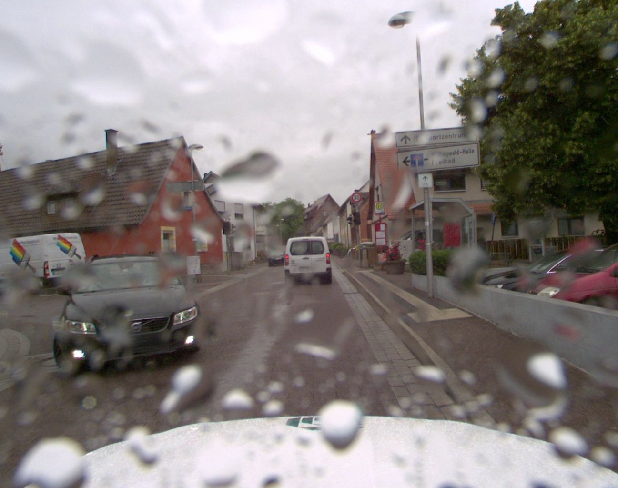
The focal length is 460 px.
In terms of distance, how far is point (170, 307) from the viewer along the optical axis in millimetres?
6007

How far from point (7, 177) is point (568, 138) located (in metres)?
33.9

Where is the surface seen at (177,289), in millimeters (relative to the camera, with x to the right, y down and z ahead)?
(-1711, 585, 6049)

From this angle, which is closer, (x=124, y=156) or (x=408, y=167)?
(x=408, y=167)

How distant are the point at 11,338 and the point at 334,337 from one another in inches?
245

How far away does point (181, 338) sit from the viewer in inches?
244

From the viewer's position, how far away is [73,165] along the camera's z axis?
1158 inches

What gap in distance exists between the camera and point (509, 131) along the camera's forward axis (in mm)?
13157

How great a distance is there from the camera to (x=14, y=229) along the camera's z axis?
27.0m

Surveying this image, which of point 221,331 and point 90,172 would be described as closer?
point 221,331

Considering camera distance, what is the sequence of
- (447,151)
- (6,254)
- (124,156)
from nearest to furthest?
(447,151) → (6,254) → (124,156)

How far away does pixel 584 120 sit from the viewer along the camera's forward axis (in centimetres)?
1212

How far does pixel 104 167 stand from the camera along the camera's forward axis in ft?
91.0

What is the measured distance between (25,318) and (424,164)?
10252 millimetres

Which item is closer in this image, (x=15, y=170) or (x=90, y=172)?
(x=90, y=172)

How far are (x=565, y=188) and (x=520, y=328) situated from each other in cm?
899

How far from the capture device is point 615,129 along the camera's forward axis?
1264cm

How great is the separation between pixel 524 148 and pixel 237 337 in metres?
10.0

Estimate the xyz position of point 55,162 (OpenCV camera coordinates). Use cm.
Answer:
(-1662, -524, 3060)

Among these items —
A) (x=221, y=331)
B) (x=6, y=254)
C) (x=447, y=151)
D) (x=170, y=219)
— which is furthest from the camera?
(x=170, y=219)

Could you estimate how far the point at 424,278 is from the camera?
11.2m

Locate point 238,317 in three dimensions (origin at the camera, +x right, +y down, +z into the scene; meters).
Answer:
(-1.48, 1.52, 9.78)

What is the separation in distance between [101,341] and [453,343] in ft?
14.4
